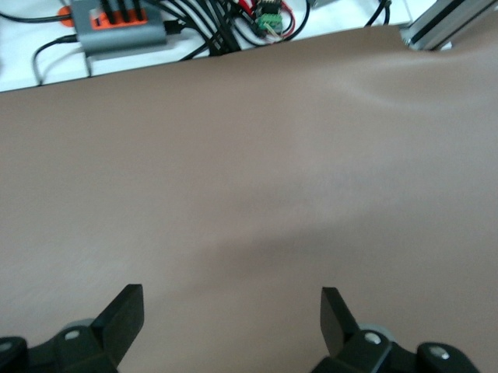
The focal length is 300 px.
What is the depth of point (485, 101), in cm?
42.9
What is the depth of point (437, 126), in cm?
40.9
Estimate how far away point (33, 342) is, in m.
0.293
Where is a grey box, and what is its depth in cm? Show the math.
Pixel: (117, 31)
Edge pixels: (75, 29), (165, 29)
Size in pixels = 165 - 75 = 90 px
Real size ~ 9.5 cm
Distance = focal length * real size / size in pixels = 300 * 9.5 / 90 = 31.7 cm
